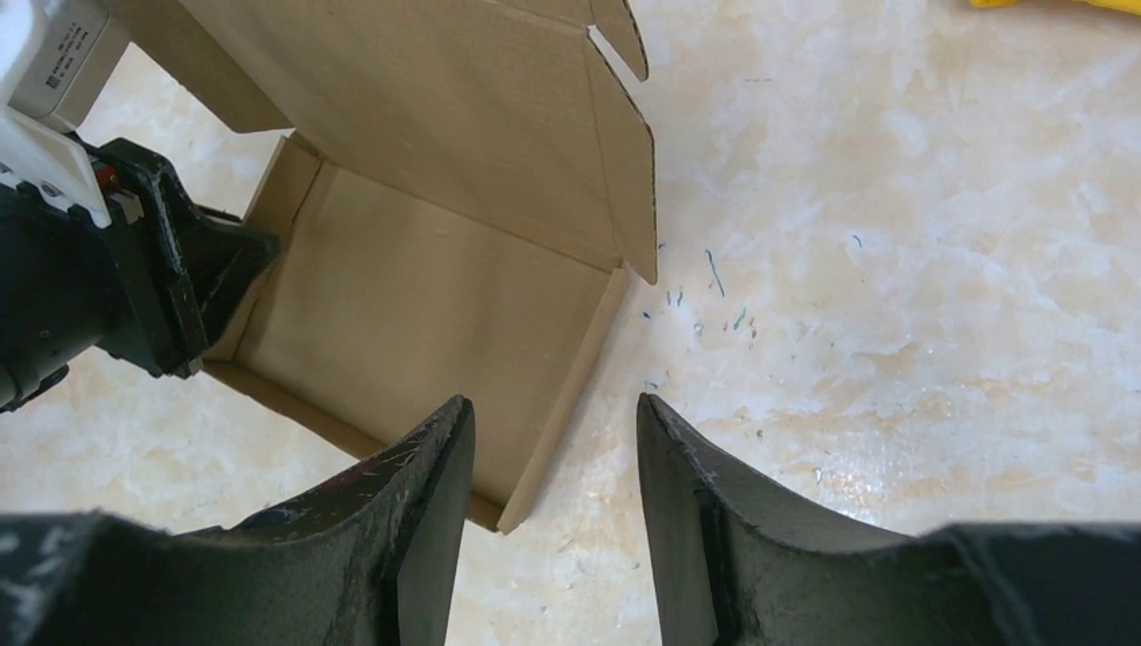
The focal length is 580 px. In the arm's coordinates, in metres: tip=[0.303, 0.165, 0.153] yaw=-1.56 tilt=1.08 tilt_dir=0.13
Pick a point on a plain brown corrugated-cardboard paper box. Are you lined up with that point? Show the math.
Plain brown corrugated-cardboard paper box: at (454, 201)
Spot straight below the gripper: (626, 423)
Gap right in the picture ≈ -0.084 m
Gap up in the picture ≈ 0.114 m
Picture right, in the arm's axes = (cos(yaw), sin(yaw)) = (cos(-1.56), sin(-1.56)) = (0.011, -1.000)
Picture up, in the arm's axes = (-sin(yaw), cos(yaw)) = (1.000, 0.011)
Move = gap right × picture right + gap up × picture up = -0.084 × (0.011, -1.000) + 0.114 × (1.000, 0.011) = (0.113, 0.085) m
New position = tip + move = (0.303, 0.165) + (0.113, 0.085) = (0.416, 0.250) m
Distance to move = √(0.113² + 0.085²) = 0.141 m
Lined up (within 0.02 m)? 0.141 ≥ 0.02, so no
